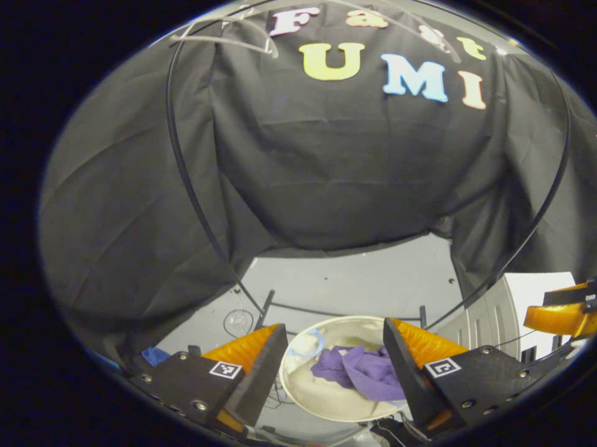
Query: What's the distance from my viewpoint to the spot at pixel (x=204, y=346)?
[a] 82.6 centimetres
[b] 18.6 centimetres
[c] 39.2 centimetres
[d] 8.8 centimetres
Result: a
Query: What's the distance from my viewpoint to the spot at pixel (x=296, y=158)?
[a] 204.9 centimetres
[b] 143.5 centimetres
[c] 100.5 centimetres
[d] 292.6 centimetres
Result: c
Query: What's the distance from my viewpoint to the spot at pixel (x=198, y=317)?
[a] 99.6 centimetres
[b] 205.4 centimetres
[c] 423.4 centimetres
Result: a
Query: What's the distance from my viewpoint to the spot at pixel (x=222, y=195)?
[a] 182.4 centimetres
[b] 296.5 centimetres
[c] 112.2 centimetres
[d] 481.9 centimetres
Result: c
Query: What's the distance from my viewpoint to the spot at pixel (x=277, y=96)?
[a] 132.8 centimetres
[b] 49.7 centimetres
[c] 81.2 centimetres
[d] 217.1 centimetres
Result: c
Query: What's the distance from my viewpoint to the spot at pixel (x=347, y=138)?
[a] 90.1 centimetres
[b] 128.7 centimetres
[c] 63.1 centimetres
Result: a
